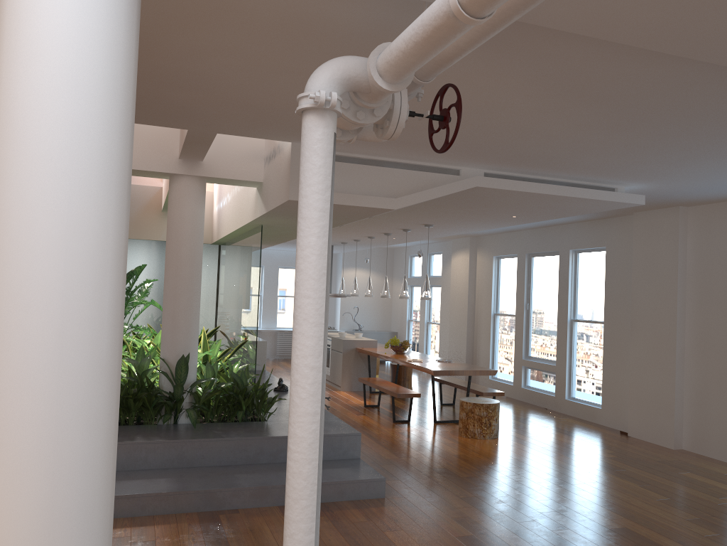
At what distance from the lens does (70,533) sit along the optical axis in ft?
4.83

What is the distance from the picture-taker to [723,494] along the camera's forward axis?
5.36 meters

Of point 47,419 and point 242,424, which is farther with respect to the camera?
point 242,424

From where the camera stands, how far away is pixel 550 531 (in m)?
4.33

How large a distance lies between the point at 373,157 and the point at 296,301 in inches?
137

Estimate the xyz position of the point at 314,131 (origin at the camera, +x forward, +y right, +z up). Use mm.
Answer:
(1857, -145, 416)

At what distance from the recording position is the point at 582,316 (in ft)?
29.1

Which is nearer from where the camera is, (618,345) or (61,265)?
(61,265)

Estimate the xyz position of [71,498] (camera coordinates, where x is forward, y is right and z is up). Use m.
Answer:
(1.47, -0.68, -0.53)

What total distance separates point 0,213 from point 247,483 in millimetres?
3598

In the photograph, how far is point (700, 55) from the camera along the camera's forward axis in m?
2.63

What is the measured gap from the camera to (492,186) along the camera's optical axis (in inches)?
212

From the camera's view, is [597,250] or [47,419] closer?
[47,419]

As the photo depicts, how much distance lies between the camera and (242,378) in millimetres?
5882

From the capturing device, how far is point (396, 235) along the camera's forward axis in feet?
32.7

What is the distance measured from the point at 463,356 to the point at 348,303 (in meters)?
4.05

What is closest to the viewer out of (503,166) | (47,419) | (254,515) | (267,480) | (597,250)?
(47,419)

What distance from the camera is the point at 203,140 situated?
4.85 m

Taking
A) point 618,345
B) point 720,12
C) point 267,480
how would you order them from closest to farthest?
point 720,12, point 267,480, point 618,345

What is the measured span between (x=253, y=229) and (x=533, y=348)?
506cm

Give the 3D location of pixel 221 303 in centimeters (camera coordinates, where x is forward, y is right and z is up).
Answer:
(948, -214, -46)

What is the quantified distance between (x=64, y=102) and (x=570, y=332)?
27.7 feet

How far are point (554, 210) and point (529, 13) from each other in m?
4.48
